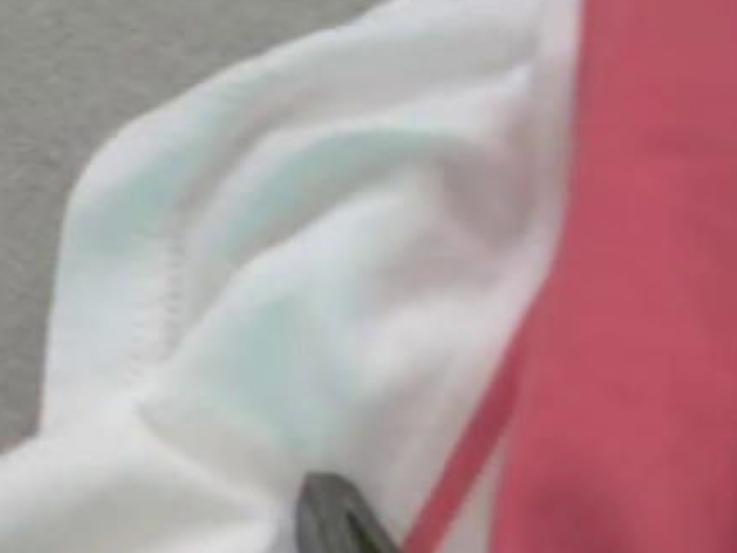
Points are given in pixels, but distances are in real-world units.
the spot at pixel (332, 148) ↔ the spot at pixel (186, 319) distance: 1.1 inches.
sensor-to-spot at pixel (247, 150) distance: 4.7 inches.
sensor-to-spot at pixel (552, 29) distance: 4.9 inches.
